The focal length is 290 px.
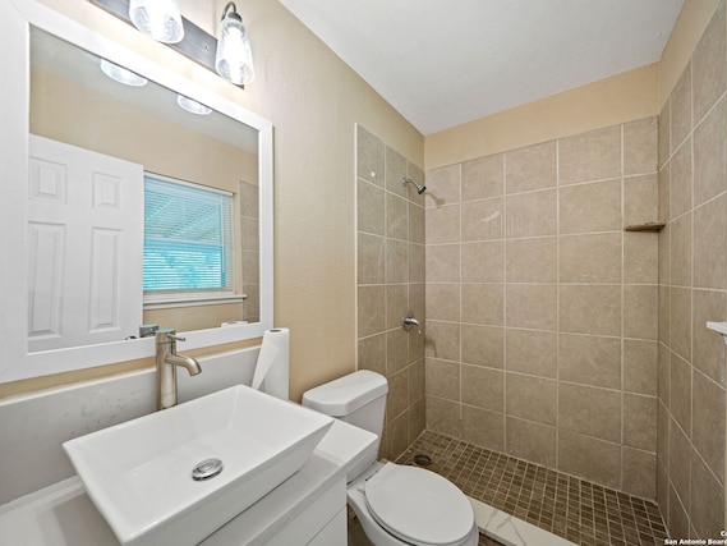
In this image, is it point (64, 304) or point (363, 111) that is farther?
point (363, 111)

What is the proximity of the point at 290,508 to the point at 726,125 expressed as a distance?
60.9 inches

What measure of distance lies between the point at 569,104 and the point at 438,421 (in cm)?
223

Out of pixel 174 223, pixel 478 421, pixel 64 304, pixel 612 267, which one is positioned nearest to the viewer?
pixel 64 304

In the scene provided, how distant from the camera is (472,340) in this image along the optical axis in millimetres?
1998

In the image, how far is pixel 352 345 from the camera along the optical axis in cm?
151

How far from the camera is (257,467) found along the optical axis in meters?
0.53

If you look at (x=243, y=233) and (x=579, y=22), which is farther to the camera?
(x=579, y=22)

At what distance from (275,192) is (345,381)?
88cm

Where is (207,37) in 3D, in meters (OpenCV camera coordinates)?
(-0.50, -0.75, 0.93)

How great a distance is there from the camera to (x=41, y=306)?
2.15 ft

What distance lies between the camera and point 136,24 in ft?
2.50

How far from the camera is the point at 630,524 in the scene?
4.45 ft

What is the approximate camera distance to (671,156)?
4.20 feet

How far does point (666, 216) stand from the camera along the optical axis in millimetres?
1357

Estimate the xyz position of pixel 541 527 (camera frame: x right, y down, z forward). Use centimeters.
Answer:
(84, 119, 135)

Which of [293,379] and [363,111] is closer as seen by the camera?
[293,379]

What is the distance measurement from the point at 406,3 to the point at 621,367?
204 centimetres

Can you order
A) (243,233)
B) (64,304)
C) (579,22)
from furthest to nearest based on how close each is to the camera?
(579,22)
(243,233)
(64,304)

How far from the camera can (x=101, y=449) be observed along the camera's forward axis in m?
0.61

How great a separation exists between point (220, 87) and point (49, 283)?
764 mm

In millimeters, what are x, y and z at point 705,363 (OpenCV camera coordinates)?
(1139, 300, 950)

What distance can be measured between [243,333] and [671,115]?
2.05m
